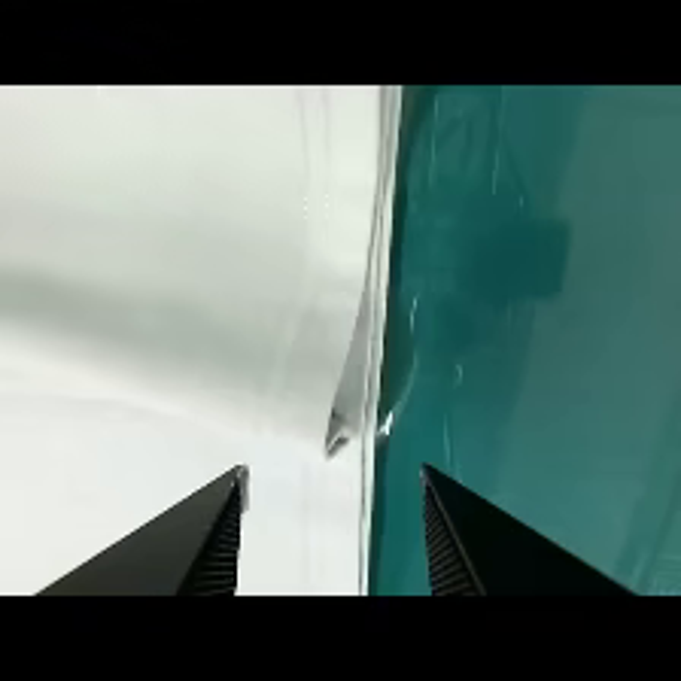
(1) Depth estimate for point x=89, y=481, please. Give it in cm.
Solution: around 28.3 cm
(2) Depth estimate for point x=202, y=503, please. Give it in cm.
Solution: around 14.3 cm
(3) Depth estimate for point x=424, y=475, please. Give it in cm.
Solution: around 16.1 cm
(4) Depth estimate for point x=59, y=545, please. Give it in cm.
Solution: around 30.3 cm
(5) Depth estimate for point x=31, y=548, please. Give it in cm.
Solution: around 30.6 cm
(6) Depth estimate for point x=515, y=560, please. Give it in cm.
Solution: around 11.4 cm
